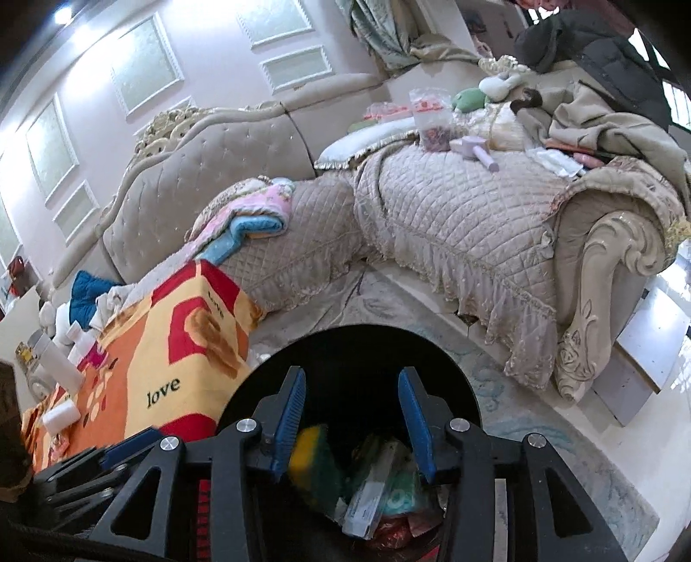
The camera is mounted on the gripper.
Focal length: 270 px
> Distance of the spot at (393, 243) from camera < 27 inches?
No.
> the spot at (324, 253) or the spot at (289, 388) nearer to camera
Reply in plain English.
The spot at (289, 388) is closer to the camera.
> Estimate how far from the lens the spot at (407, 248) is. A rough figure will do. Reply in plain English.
Estimated at 36 inches.
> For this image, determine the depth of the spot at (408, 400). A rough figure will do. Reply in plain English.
It's about 4 inches away.
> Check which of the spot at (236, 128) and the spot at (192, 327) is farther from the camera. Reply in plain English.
The spot at (236, 128) lies farther out.
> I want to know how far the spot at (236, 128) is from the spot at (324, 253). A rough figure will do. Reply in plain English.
roughly 40 inches
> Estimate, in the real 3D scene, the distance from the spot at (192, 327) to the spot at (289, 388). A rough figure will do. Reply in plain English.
roughly 11 inches
